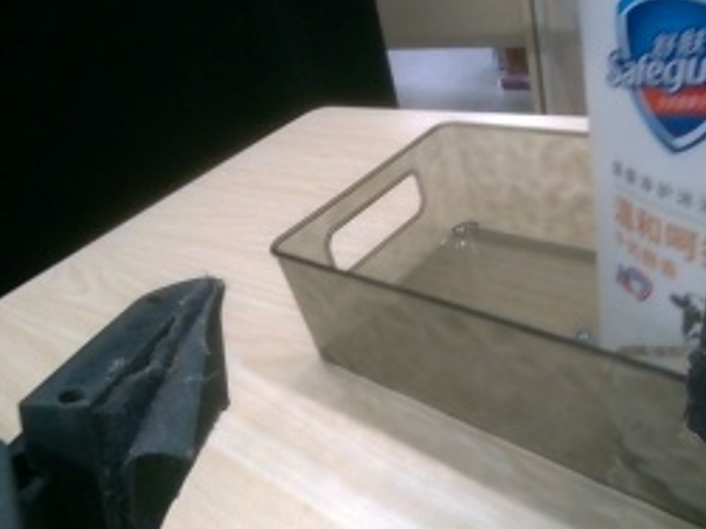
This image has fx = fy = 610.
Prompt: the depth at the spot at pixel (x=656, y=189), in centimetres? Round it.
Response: 16 centimetres

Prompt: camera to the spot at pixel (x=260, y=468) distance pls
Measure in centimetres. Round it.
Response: 30 centimetres

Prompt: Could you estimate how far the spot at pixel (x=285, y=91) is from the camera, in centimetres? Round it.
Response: 158 centimetres

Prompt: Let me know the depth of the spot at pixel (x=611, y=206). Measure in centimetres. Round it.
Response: 19 centimetres

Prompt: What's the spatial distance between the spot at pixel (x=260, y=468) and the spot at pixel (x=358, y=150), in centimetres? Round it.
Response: 36 centimetres

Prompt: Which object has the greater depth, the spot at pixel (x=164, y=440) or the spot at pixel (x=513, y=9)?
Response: The spot at pixel (x=513, y=9)

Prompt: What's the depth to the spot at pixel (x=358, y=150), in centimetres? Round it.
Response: 59 centimetres

